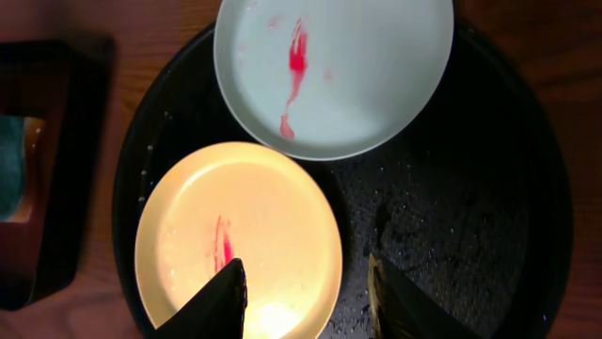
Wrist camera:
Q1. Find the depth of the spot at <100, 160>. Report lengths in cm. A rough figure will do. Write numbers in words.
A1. thirty-three centimetres

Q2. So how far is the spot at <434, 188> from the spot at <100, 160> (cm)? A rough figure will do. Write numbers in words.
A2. thirty-three centimetres

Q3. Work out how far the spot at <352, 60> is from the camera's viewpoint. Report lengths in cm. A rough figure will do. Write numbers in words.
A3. twenty-four centimetres

